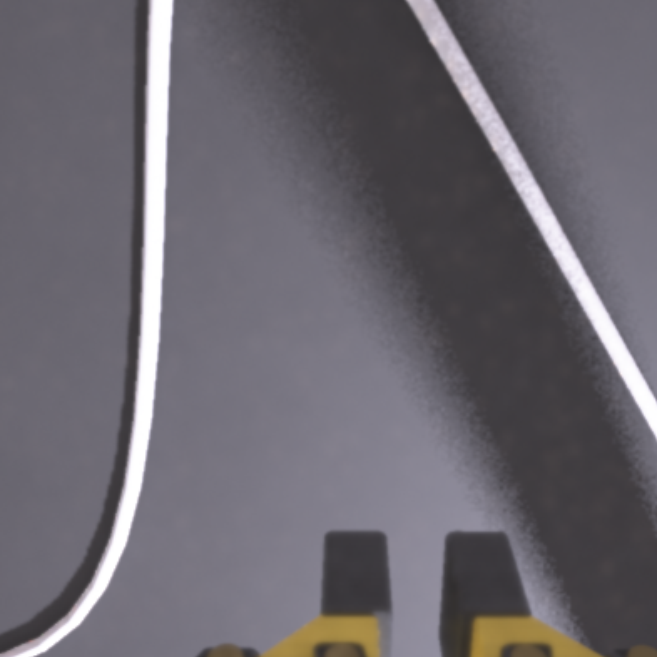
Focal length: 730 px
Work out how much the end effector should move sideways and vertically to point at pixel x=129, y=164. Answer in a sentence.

Centering the claw on pixel x=129, y=164 means moving it 6.8 centimetres to the left and 5.4 centimetres up.

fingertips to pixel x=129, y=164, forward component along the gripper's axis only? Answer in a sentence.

Moving straight along its axis, the tool tip reaches the level of pixel x=129, y=164 after 9.3 centimetres.

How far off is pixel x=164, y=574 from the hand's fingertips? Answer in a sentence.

The separation between the fingertips and pixel x=164, y=574 measures 14.6 centimetres.

